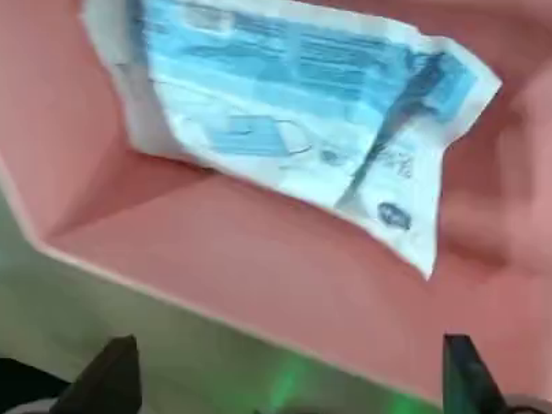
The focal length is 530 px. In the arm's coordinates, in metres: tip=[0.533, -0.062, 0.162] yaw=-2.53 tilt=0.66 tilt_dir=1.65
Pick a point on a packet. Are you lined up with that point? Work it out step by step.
Packet: at (282, 104)
Going straight down, the gripper lands at: (411, 97)
Offset right in the image ≈ -0.069 m
Offset up in the image ≈ -0.019 m
Image right, in the arm's axes = (cos(yaw), sin(yaw)) = (cos(-2.53), sin(-2.53)) = (-0.819, -0.574)
Image up, in the arm's axes = (-sin(yaw), cos(yaw)) = (0.574, -0.819)
Move = offset right * image right + offset up * image up = -0.069 * (-0.819, -0.574) + (-0.019) * (0.574, -0.819) = (0.046, 0.055) m
Goal = tip + move = (0.533, -0.062) + (0.046, 0.055) = (0.579, -0.007) m
Distance to move = sqrt(0.046^2 + 0.055^2) = 0.072 m
Lined up (within 0.02 m)? 0.072 >= 0.02, so no
